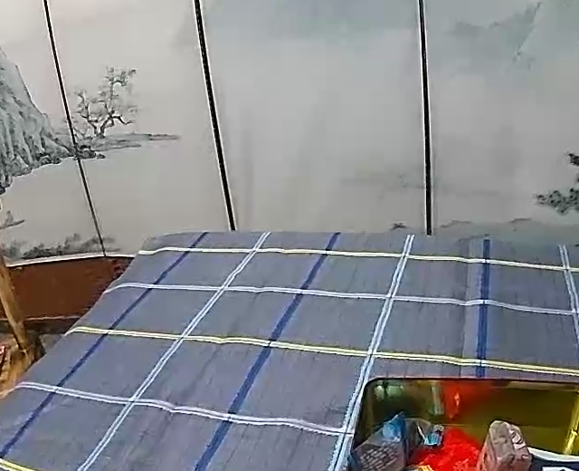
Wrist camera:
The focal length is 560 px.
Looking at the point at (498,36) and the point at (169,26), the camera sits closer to the point at (498,36).
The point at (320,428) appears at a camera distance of 0.438 m.
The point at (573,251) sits 0.686 m from the camera.
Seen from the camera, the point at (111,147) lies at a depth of 1.533 m.
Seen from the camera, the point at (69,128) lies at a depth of 1.558 m.
